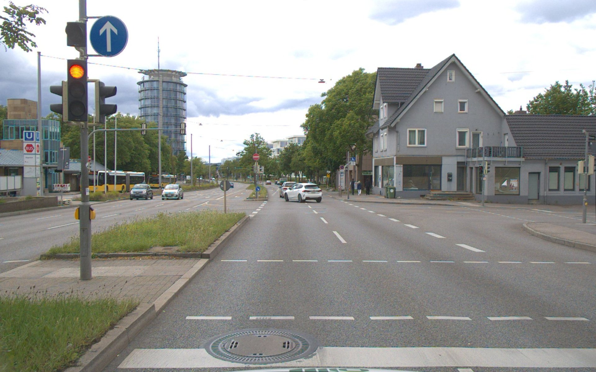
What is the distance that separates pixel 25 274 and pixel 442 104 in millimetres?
40296

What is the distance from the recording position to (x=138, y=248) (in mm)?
9968

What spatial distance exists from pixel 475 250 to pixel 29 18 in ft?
34.8

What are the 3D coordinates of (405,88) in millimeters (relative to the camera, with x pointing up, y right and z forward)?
(8528, 9738, 47541)

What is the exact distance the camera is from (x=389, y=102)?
46.3 m

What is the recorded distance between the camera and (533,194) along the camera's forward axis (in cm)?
4041

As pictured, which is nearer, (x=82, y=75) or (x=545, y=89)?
(x=82, y=75)

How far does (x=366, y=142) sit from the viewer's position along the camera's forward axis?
61.6 m

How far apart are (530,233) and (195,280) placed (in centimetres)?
1228

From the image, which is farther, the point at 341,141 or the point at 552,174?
the point at 341,141

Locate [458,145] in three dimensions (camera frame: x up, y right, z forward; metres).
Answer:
(3.11, 13.74, 44.19)

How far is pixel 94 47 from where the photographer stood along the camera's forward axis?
7.52 m

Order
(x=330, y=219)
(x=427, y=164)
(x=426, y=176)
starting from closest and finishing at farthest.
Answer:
(x=330, y=219), (x=427, y=164), (x=426, y=176)

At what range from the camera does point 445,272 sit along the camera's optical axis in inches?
346

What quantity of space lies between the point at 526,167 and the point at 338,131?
77.8ft

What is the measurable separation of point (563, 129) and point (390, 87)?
15264 mm

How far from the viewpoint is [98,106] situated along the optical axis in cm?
747

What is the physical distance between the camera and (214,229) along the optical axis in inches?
510

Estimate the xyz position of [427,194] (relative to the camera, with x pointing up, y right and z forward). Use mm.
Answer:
(-1001, 10919, 43972)

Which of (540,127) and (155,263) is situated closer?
(155,263)

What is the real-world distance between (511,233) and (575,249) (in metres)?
3.96

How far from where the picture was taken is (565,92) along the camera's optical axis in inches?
1955

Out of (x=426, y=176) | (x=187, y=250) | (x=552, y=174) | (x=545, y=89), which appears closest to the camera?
(x=187, y=250)
